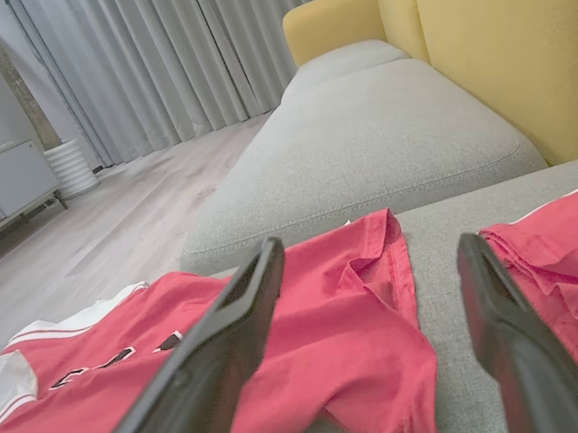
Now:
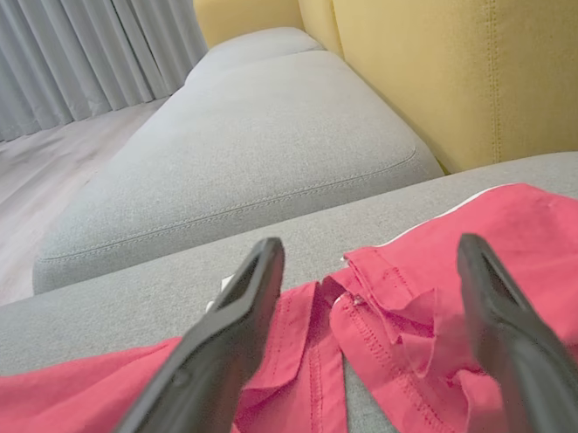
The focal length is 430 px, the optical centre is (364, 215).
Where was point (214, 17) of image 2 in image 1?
[302, 37]
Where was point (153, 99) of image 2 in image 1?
[248, 117]
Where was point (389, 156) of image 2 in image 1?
[494, 151]
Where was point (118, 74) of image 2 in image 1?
[217, 97]
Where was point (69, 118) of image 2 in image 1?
[177, 139]
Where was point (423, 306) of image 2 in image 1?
out of view
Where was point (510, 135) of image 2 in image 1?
out of view
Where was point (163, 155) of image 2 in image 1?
[281, 162]
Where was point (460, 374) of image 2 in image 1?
out of view
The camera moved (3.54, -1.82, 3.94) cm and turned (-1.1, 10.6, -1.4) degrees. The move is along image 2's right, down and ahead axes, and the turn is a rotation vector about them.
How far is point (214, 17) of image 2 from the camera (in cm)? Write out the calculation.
Match in image 1: (302, 37)
Lens distortion: small
Corrected for the turn = (302, 37) rotated by (1.1, -10.6, 1.4) degrees = (221, 16)
Parallax in x = 221 - 214 = 7 px, too small to triangulate
Depth ≈ 250.5 cm
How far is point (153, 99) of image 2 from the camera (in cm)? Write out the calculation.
Match in image 1: (248, 117)
Lens distortion: small
Corrected for the turn = (248, 117) rotated by (1.1, -10.6, 1.4) degrees = (159, 97)
Parallax in x = 159 - 153 = 6 px, too small to triangulate
Depth ≈ 334.8 cm
